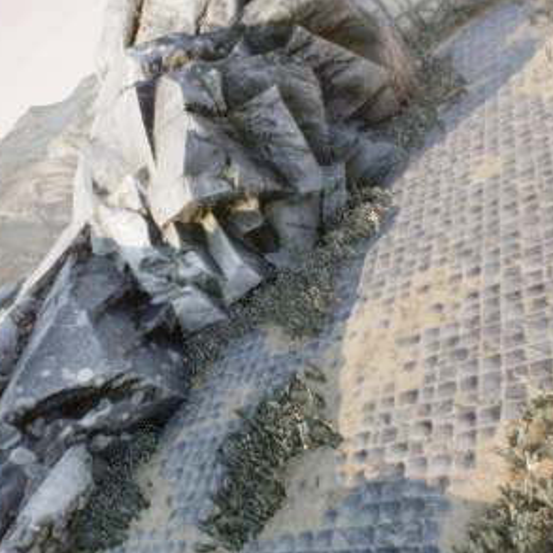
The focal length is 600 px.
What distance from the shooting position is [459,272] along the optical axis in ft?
28.8

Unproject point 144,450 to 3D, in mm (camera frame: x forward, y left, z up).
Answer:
(9859, 2243, -2881)

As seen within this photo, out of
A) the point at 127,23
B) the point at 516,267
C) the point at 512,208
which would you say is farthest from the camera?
the point at 127,23

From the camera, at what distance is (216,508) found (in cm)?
799

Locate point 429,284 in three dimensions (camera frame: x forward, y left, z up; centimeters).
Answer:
(899, -207, -10)

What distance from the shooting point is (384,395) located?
25.5ft

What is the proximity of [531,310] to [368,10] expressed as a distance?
9.83 metres

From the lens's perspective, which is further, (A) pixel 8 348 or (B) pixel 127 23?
(B) pixel 127 23

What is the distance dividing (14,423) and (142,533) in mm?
2857

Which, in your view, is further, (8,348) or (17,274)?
(17,274)

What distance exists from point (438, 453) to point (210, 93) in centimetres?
863

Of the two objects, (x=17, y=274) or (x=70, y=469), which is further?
(x=17, y=274)

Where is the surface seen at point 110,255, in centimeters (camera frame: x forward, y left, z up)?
(1303, 375, 47)

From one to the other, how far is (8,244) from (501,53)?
42.7 metres

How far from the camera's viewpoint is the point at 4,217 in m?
53.7

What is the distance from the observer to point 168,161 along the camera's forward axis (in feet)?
39.0

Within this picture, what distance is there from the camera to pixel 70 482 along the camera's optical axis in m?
9.54

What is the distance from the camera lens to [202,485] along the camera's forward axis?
853cm

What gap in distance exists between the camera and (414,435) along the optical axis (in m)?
6.99

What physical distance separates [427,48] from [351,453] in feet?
44.5

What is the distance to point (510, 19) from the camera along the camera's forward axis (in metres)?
15.1

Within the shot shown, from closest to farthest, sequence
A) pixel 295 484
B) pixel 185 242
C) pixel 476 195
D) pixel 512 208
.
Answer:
pixel 295 484 → pixel 512 208 → pixel 476 195 → pixel 185 242

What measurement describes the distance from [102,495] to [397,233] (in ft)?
21.5
